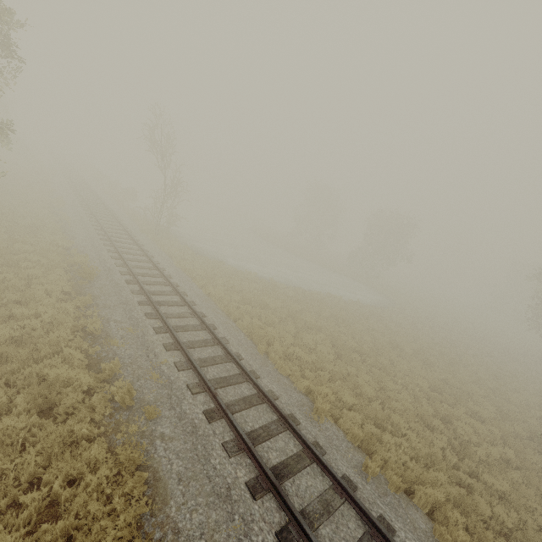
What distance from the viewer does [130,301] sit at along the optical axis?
10.9m

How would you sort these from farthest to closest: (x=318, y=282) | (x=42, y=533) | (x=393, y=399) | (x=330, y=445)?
(x=318, y=282) > (x=393, y=399) > (x=330, y=445) > (x=42, y=533)

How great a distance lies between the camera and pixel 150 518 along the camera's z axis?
486 cm

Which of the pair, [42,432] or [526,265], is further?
[526,265]

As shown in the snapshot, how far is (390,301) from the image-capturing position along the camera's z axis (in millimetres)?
34219

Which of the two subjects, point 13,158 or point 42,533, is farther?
point 13,158

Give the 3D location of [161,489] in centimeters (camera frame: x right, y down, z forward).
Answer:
(-212, 423, 524)

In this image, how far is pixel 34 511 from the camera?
4.58 metres

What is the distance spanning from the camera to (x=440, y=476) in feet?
26.3

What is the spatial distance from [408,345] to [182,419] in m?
16.5

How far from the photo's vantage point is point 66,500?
4895 mm

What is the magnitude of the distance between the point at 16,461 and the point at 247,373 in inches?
217

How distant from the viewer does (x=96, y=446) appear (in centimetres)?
566

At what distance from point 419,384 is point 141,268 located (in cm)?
1564

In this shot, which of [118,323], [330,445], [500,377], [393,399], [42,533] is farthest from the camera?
[500,377]

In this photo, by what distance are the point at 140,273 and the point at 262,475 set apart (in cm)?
1078

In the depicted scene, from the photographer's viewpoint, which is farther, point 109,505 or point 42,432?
point 42,432

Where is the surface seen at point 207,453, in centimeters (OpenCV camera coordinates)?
(-141, 409, 607)

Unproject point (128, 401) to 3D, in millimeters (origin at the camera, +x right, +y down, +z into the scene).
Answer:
(-3425, 3140, 6504)
